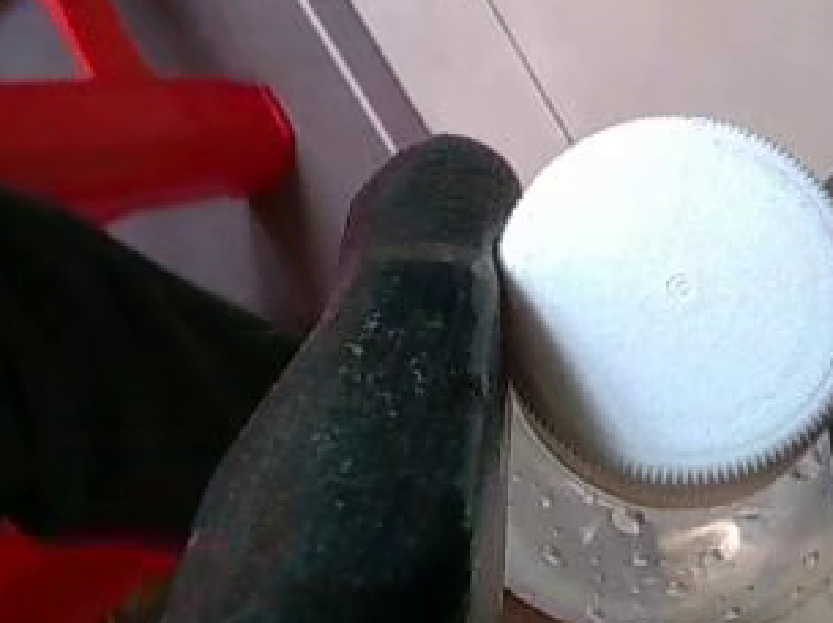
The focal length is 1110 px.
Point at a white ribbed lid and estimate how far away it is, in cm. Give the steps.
Pixel: (684, 271)
Edges: (671, 117), (701, 498)
Apparent size = sqrt((701 - 671)**2 + (498 - 117)**2) = 382 px
Real size ~ 2.8 cm
Depth = focal length * real size / apparent size = 1110 * 2.8 / 382 = 8.1 cm
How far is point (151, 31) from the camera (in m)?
0.794
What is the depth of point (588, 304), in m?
0.080
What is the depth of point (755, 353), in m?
0.076
